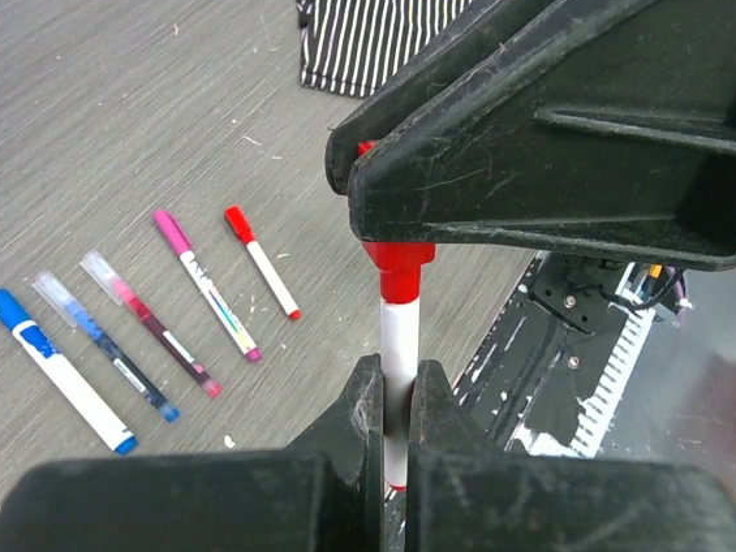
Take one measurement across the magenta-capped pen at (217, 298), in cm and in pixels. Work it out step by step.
Physical span ≈ 14.2 cm
Endpoints: (158, 209), (257, 359)
Apparent span = √((257 - 158)² + (359 - 209)²) = 180 px
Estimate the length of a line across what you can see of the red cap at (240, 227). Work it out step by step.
Physical span ≈ 3.1 cm
Endpoints: (229, 207), (249, 241)
Apparent span = √((249 - 229)² + (241 - 207)²) = 39 px
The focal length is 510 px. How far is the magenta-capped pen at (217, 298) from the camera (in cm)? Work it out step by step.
Depth = focal length · physical span / apparent span = 510 · 14.2 / 180 = 40.2 cm
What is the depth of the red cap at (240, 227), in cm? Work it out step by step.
Depth = focal length · physical span / apparent span = 510 · 3.1 / 39 = 40.5 cm
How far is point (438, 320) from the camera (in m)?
0.430
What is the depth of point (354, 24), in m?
0.512
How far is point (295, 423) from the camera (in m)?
0.373
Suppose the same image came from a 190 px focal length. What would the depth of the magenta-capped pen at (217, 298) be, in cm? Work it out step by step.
Depth = focal length · physical span / apparent span = 190 · 14.2 / 180 = 15.0 cm
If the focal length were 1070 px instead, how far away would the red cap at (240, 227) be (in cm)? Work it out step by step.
Depth = focal length · physical span / apparent span = 1070 · 3.1 / 39 = 85.1 cm
